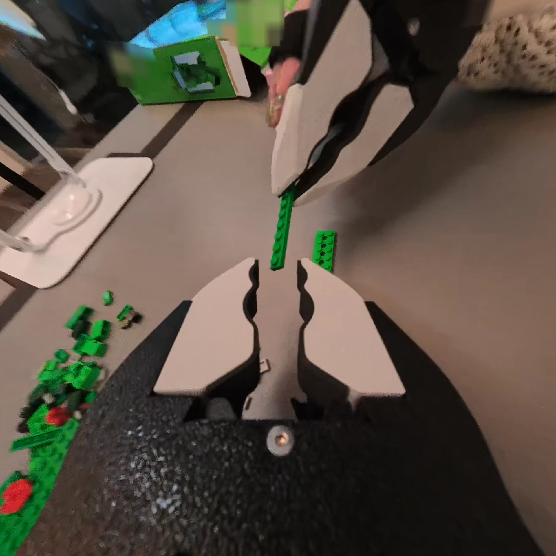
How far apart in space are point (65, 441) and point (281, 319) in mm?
168

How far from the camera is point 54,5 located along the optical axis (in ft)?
7.835

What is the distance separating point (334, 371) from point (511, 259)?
166 millimetres

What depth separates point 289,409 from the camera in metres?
0.147

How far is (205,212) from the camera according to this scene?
0.262 m

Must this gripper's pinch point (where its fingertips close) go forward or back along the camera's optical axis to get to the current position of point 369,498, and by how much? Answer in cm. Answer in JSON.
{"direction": "back", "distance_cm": 10.2}

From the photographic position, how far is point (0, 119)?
2573 millimetres

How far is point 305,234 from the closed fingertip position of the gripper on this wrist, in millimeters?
76

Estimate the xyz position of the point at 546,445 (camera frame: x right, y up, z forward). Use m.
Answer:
(0.127, -0.079, 0.111)

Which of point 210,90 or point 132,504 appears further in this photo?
point 210,90

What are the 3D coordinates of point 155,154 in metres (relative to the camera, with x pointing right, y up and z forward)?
(-0.192, 0.192, 0.364)

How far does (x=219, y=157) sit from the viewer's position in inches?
12.15

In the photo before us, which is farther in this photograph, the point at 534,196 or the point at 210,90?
the point at 210,90

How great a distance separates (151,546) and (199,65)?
19.36 inches

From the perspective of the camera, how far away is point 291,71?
128mm

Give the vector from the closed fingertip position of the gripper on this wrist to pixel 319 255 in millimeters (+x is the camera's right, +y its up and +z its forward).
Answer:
(34, 9, 48)

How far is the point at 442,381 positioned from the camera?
6.5 cm

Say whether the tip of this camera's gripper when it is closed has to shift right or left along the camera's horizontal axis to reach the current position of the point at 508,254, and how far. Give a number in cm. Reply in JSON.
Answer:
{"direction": "right", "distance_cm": 15.3}

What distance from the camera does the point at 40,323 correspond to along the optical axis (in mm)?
249

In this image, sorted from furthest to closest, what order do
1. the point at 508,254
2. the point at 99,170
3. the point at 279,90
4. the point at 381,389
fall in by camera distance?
the point at 99,170
the point at 508,254
the point at 279,90
the point at 381,389

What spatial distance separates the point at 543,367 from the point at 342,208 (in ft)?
0.537

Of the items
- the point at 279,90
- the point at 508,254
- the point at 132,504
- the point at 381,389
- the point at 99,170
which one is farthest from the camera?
the point at 99,170

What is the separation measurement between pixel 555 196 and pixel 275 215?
0.208 m

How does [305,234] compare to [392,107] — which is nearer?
[392,107]

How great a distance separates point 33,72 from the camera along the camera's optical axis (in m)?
2.440

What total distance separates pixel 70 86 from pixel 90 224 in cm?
325.7

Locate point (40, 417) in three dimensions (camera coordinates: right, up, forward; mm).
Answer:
(-187, -110, 184)
